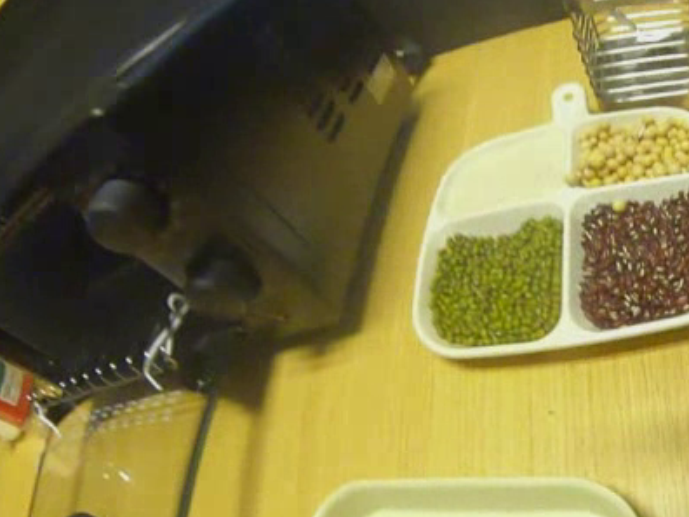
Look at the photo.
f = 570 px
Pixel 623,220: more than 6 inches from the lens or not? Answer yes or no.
Yes
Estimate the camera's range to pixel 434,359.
26.3 centimetres
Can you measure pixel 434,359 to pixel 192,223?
13.7 centimetres
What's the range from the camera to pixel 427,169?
37.8 centimetres
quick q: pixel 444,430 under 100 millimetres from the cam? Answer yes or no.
No
